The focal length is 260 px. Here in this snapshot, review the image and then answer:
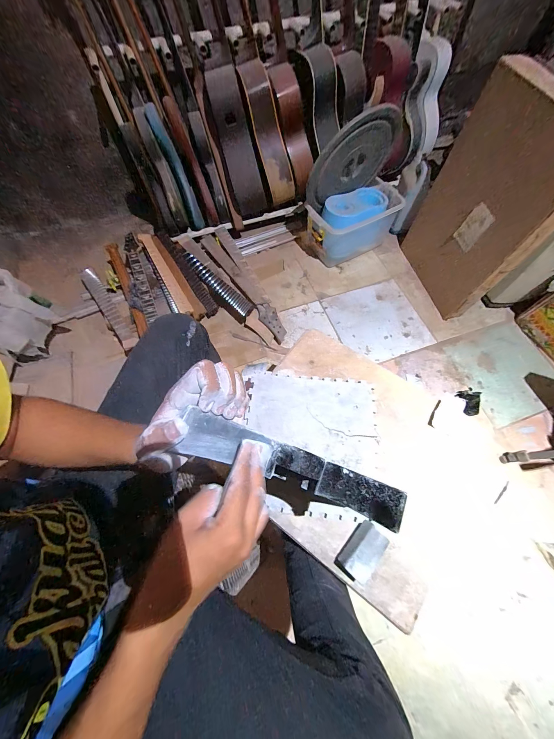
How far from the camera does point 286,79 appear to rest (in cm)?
102.8

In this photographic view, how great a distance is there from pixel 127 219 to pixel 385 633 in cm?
211.4

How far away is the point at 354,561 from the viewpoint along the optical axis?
0.480m

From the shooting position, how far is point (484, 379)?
108.2 cm

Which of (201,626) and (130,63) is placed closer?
(201,626)

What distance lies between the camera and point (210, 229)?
1.335 metres

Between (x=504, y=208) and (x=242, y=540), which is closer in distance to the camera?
(x=242, y=540)

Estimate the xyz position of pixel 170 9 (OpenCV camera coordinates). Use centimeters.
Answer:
(-42.5, -143.9, 105.4)

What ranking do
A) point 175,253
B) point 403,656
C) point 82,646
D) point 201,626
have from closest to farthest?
1. point 82,646
2. point 201,626
3. point 403,656
4. point 175,253

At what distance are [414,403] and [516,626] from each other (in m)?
0.770

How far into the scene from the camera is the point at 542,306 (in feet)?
3.432

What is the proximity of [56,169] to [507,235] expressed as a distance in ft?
6.468

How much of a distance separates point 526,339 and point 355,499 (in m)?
1.314

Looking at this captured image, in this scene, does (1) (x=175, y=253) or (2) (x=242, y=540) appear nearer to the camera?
(2) (x=242, y=540)

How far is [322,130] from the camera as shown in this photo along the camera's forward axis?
1155 millimetres

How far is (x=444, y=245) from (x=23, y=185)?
2033 mm

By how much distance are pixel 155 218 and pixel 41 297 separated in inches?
28.09

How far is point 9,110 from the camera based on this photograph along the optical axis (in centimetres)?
107.2

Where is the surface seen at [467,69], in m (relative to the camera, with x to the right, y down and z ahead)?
(0.970, -1.527, 1.342)

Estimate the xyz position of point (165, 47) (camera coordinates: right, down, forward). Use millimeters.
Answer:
(-388, -1122, 921)

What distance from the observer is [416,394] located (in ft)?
2.140

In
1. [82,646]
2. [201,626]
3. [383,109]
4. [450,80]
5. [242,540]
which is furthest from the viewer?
[450,80]

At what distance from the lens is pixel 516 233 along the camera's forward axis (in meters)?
0.856
